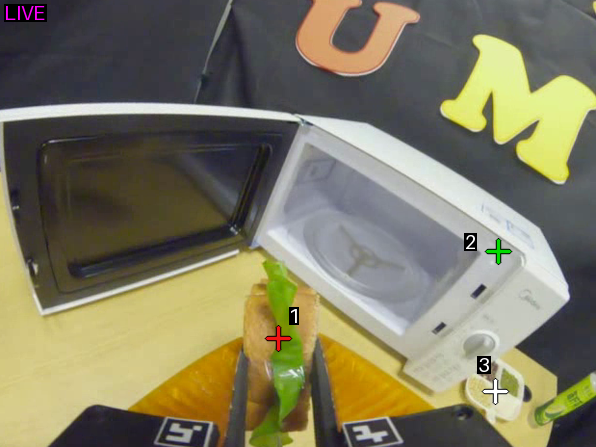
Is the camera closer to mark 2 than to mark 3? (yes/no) yes
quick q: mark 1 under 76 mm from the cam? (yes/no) no
